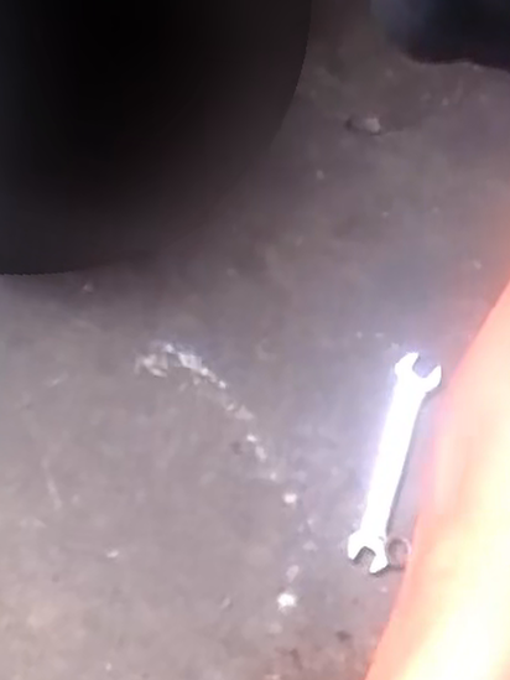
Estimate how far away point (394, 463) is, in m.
0.622
